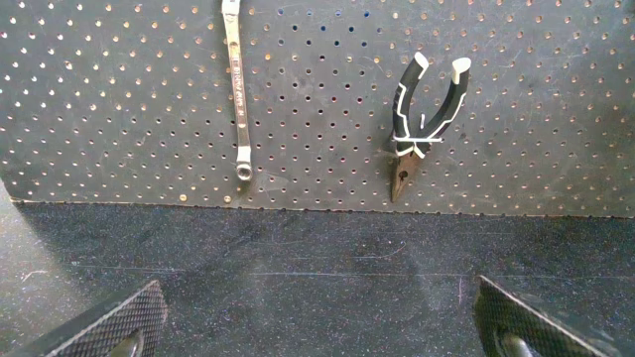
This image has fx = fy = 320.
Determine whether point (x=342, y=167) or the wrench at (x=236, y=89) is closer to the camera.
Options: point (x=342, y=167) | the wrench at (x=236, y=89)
the wrench at (x=236, y=89)
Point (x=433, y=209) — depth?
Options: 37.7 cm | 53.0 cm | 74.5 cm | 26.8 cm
37.7 cm
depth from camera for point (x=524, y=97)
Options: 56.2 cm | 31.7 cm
31.7 cm
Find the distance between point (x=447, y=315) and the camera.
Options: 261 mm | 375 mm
261 mm
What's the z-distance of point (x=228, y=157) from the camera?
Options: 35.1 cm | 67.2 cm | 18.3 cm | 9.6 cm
35.1 cm
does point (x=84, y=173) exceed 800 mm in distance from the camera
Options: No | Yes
No
